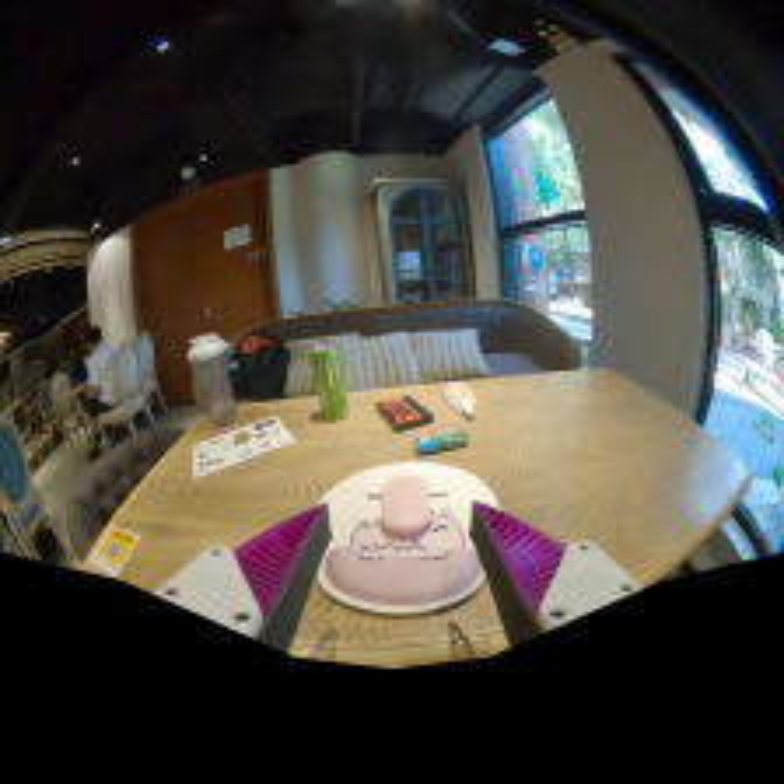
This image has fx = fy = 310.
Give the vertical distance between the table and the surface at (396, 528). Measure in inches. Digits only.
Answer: 0.7
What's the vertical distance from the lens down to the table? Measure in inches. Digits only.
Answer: 10.9
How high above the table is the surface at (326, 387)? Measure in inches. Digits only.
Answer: 2.8
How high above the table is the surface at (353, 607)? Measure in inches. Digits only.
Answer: 0.0
